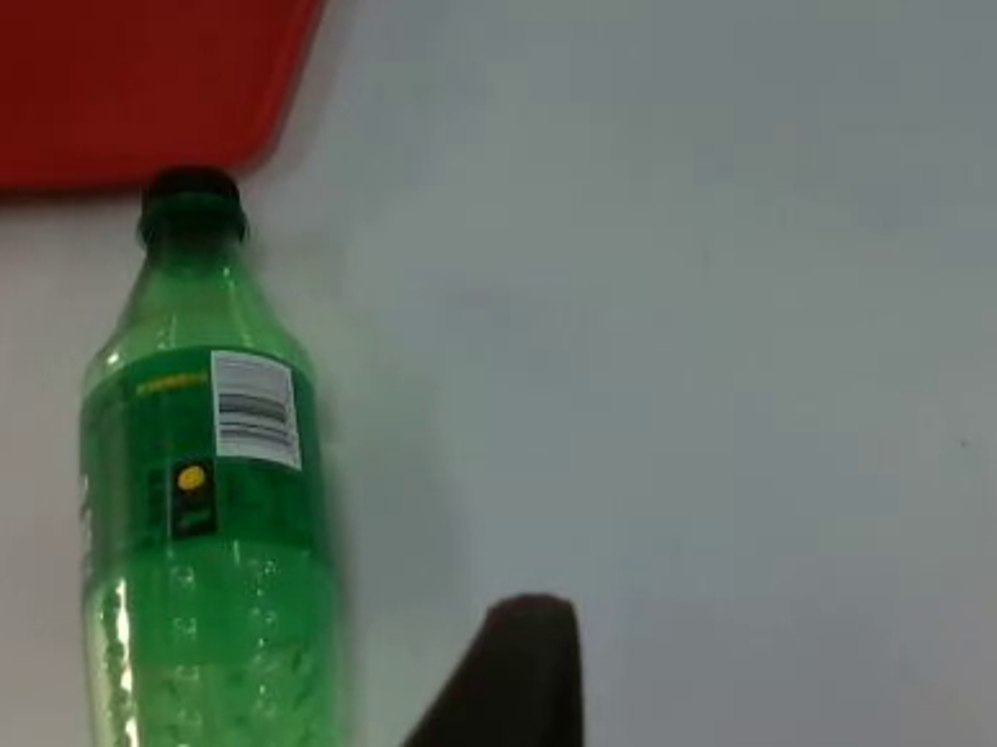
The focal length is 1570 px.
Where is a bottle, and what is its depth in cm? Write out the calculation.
Position in the image: (207, 542)
Edges: (83, 511), (322, 503)
Span in the image = sqrt((322 - 83)^2 + (511 - 503)^2) = 239 px
Physical span ≈ 5.7 cm
Depth = focal length * physical span / span in the image = 1570 * 5.7 / 239 = 37.4 cm
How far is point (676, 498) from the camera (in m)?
0.444
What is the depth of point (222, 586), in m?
0.368
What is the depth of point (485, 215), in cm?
51.2
